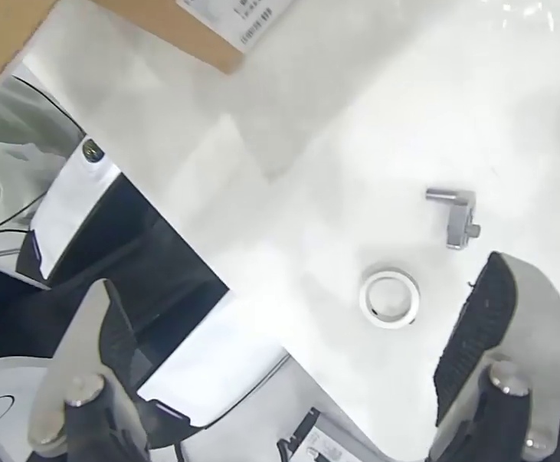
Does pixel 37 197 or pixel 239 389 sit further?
pixel 37 197

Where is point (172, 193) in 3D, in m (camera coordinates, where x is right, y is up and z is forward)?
(-0.110, 0.036, 0.375)

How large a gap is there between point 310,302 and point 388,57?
0.212 m

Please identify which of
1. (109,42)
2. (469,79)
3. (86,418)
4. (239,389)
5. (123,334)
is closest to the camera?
(86,418)

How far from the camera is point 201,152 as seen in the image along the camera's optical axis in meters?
0.358

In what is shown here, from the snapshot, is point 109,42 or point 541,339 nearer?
point 541,339

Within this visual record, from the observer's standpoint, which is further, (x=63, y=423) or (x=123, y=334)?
(x=123, y=334)

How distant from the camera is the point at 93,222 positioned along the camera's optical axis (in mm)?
738

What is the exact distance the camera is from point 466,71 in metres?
0.264

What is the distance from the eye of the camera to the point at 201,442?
109.4 centimetres

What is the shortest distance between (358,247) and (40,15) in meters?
0.250

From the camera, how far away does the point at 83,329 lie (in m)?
0.099

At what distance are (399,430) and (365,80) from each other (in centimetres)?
30.2

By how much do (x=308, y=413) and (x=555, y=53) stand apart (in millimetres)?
950

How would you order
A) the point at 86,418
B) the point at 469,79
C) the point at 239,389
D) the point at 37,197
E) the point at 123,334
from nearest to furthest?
the point at 86,418 → the point at 123,334 → the point at 469,79 → the point at 239,389 → the point at 37,197

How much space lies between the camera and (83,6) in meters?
0.392

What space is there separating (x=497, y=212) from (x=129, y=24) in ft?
1.240

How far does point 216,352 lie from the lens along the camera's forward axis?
0.645 m

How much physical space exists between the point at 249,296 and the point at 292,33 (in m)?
0.235

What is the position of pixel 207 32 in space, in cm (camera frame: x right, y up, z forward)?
(-5.4, 14.1, 27.3)

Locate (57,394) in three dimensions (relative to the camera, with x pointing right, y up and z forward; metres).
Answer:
(-0.053, -0.038, 0.084)

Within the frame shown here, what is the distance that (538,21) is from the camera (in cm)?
24.4

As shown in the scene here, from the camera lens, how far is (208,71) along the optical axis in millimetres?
346
